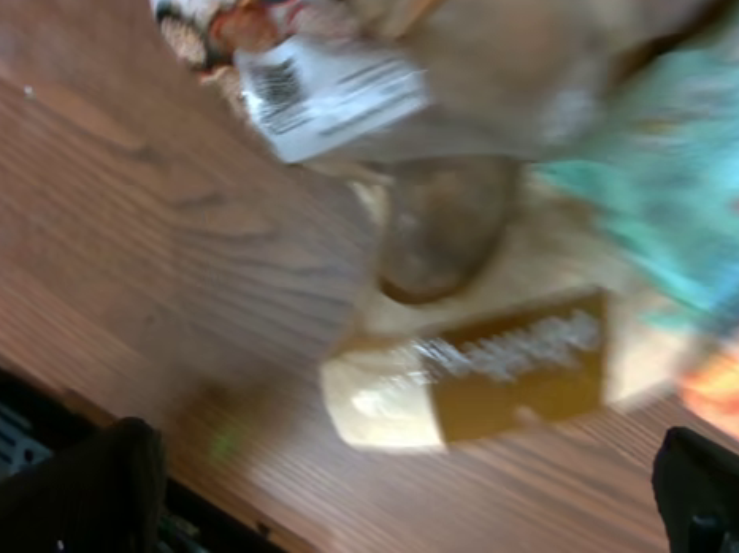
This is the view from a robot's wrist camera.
the white barcode label near (329, 92) up/down from approach axis (gripper frame): Up 2.0 inches.
the white barcode label near (329, 92) sideways correction: Left 0.9 inches.
end effector approach offset of the white barcode label near (329, 92): 3.9 inches.
